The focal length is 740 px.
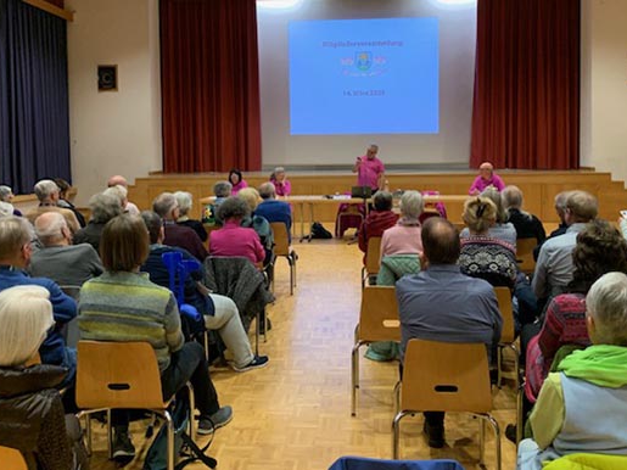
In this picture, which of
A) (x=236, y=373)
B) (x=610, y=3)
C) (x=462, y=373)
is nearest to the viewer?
(x=462, y=373)

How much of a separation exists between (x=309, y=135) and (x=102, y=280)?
1070cm

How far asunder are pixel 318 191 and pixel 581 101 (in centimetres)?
495

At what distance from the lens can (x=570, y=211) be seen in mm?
4202

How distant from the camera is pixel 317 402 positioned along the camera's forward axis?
4149 mm

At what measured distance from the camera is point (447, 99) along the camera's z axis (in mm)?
13301

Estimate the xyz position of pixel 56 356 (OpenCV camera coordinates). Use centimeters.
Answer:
(-102, 48, 295)

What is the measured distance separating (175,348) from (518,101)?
11.1 metres

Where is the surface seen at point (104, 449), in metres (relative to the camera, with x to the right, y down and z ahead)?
(-1.01, 1.04, 3.58)

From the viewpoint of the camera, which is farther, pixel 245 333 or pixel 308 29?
pixel 308 29

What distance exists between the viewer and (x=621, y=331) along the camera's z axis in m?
2.02

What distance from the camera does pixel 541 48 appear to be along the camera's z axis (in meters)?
12.8

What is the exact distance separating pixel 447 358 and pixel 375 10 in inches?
439

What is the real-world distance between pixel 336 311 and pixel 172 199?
1882 mm

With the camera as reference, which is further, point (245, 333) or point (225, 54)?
point (225, 54)

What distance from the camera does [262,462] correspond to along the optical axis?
3374 mm

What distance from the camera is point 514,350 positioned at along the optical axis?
12.2 ft

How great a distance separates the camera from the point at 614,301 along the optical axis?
6.70 ft

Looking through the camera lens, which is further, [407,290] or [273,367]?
[273,367]

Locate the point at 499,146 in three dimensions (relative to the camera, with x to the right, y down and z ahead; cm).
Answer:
(334, -158, 1309)

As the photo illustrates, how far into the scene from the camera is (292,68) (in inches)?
524

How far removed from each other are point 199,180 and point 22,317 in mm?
10557

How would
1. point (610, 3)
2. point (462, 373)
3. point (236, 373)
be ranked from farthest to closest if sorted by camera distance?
point (610, 3), point (236, 373), point (462, 373)
